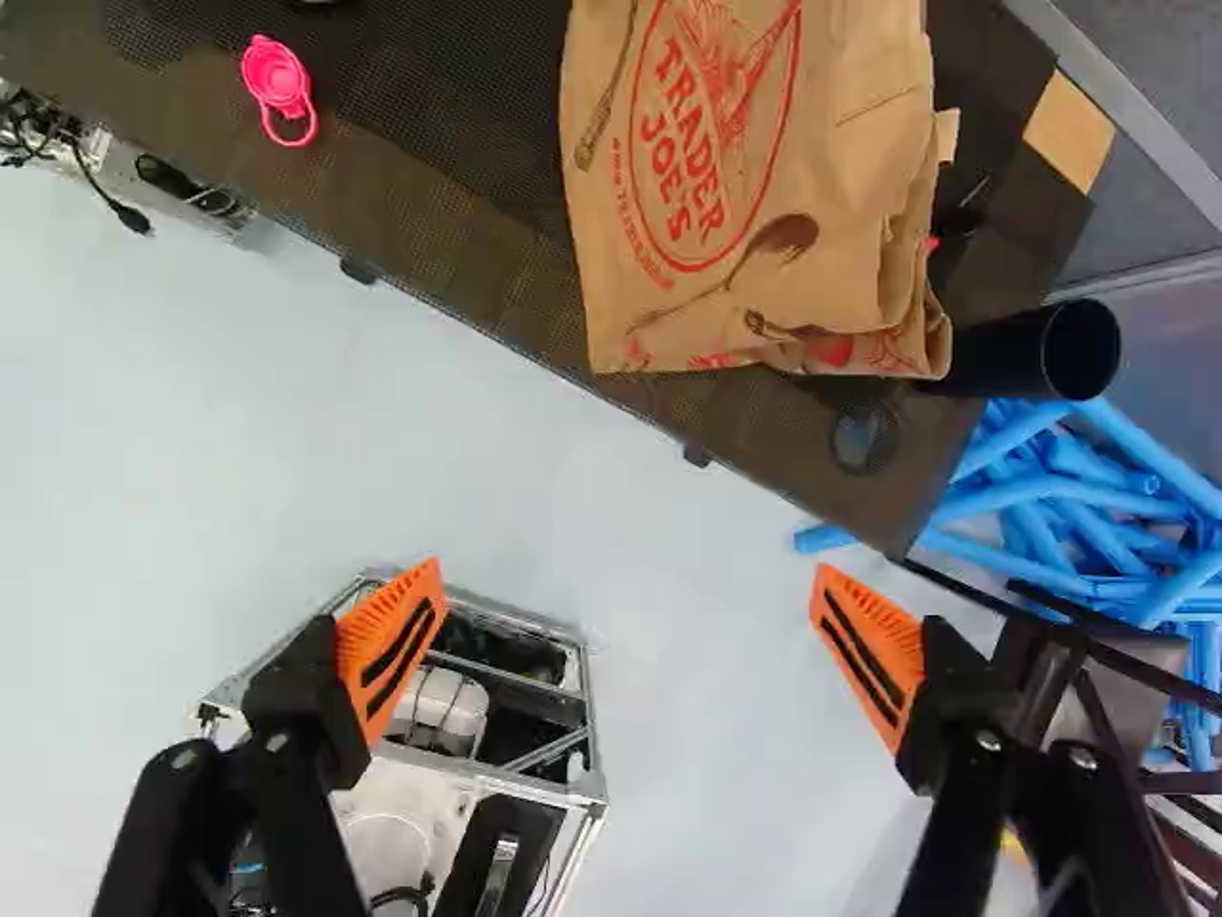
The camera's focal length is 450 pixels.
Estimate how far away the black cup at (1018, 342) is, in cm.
40.6
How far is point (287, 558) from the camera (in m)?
1.07
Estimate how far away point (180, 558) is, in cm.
103.2
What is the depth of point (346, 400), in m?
1.04
